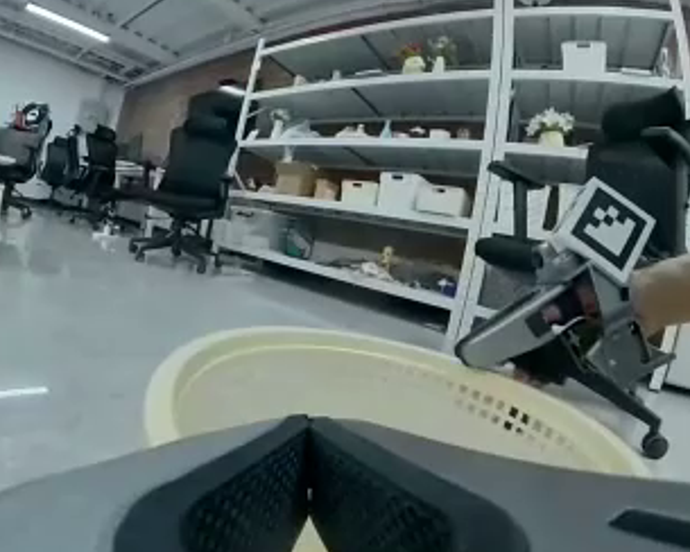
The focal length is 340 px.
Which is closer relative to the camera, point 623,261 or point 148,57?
point 623,261

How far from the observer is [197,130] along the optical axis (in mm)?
2310

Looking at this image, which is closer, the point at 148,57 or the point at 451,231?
the point at 451,231

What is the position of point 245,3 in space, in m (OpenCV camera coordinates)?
(-1.088, -3.172, 3.162)

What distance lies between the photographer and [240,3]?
10.390 ft

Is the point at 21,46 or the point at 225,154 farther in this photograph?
the point at 21,46

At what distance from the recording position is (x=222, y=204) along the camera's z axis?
2.187 m

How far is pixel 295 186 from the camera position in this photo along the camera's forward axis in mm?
2315

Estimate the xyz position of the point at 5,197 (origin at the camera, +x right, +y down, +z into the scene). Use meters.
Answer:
(-3.461, -0.758, 2.467)

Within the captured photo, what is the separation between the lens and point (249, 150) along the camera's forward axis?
2.680 metres

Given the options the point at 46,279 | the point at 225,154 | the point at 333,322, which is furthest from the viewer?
the point at 225,154

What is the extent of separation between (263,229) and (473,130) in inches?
67.99

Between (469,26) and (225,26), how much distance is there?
349.5 cm

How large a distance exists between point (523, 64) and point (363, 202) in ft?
5.117

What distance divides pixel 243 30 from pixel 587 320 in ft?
15.466

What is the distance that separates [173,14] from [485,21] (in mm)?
3992

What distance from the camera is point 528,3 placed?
1.670m

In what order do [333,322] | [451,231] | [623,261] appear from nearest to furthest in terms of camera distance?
[623,261], [333,322], [451,231]

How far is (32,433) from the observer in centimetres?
34.4

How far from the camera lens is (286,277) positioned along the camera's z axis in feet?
8.829

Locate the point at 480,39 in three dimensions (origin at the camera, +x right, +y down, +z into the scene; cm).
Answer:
(92.6, -152.1, 189.6)

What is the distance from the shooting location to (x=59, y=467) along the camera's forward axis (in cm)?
31.5

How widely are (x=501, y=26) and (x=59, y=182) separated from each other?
225.18 inches
